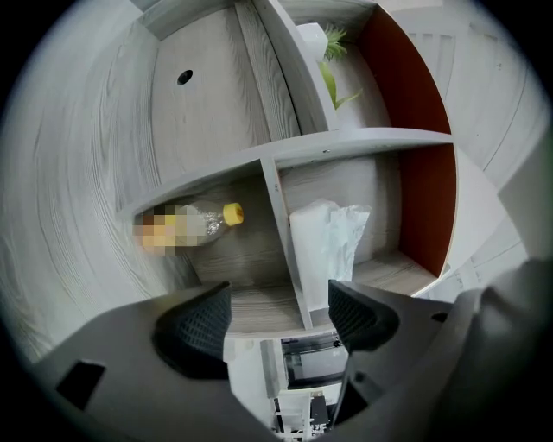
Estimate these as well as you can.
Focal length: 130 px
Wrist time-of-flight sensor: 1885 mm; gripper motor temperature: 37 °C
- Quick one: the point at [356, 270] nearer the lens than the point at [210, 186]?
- no
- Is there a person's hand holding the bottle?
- No, nobody is holding the bottle.
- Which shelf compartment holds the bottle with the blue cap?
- The bottle's cap is yellow, not blue, and it is in the compartment to the left of the upright divider above the gripper.
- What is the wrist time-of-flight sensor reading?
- The wrist time-of-flight sensor reads 1885 mm.
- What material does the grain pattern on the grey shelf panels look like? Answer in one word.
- Wood
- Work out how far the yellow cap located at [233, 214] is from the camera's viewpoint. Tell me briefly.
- 16.4 centimeters, roughly.
